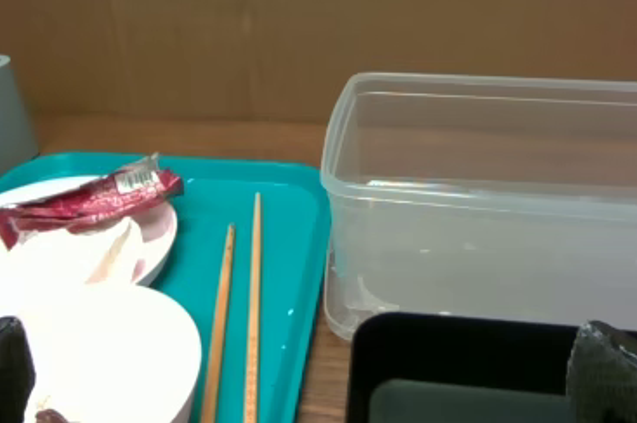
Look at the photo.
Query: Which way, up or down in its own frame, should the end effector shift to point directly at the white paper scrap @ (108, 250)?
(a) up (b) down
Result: (b) down
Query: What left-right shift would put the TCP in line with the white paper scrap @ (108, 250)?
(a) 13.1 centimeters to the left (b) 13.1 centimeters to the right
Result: (a) 13.1 centimeters to the left
